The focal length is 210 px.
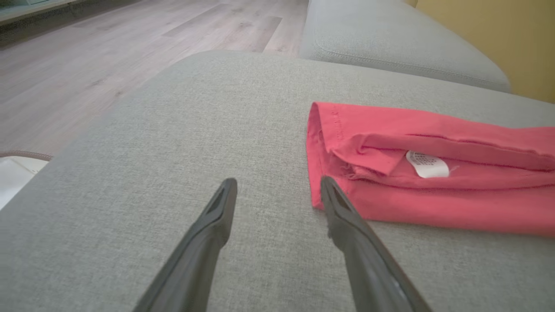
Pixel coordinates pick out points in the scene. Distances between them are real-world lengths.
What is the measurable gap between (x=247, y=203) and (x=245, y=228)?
0.064ft

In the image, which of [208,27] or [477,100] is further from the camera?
[208,27]

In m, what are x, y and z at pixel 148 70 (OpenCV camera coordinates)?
(-0.670, -0.489, 1.080)

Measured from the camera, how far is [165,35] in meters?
1.459

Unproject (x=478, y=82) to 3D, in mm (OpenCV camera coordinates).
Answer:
(502, -205, 506)

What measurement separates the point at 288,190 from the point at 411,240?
0.307 ft

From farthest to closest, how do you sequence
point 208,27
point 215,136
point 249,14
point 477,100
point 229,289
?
1. point 249,14
2. point 208,27
3. point 477,100
4. point 215,136
5. point 229,289

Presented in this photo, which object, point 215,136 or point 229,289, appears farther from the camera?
point 215,136

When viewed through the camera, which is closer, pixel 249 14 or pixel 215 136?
pixel 215 136

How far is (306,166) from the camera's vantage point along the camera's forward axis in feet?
0.602

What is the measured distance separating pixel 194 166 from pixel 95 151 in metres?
0.104

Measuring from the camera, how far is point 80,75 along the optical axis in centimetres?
101.0

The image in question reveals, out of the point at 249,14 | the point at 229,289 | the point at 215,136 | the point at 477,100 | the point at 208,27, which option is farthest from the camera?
the point at 249,14

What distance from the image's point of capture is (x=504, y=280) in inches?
5.16

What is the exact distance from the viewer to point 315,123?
0.201 m

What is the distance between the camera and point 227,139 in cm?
20.2

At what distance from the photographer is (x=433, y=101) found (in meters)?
0.276

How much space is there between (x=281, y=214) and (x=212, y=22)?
210.5cm

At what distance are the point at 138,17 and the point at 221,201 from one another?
237.1 centimetres

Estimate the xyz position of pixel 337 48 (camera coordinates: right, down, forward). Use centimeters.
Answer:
(15.2, -29.3, 52.7)

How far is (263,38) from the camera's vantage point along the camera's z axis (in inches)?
61.74

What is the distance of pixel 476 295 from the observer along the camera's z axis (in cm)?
12.6

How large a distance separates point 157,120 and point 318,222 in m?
0.195
